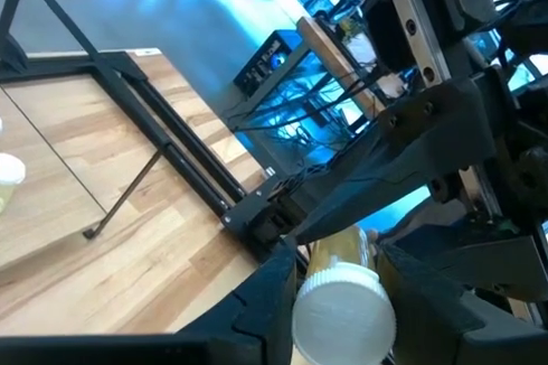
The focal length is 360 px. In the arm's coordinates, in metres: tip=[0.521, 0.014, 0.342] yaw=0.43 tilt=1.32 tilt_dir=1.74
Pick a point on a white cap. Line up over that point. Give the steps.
White cap: pixel (345, 320)
Going straight down, the gripper lands at: (334, 263)
Error right in the image ≈ -0.005 m (as if seen from straight overhead; perspective puts the point's pixel right of the landing spot)
Error up in the image ≈ -0.023 m
Image right, in the arm's axes = (cos(yaw), sin(yaw)) = (cos(0.43), sin(0.43)) = (0.909, 0.417)
Image up, in the arm's axes = (-sin(yaw), cos(yaw)) = (-0.417, 0.909)
Move = error right × image right + error up × image up = -0.005 × (0.909, 0.417) + (-0.023) × (-0.417, 0.909) = (0.005, -0.023) m
Target = tip + move = (0.521, 0.014) + (0.005, -0.023) = (0.526, -0.009) m
Distance to move = √(0.005² + (-0.023)²) = 0.024 m
Lined up before the move (within 0.02 m)? 0.024 ≥ 0.02, so no
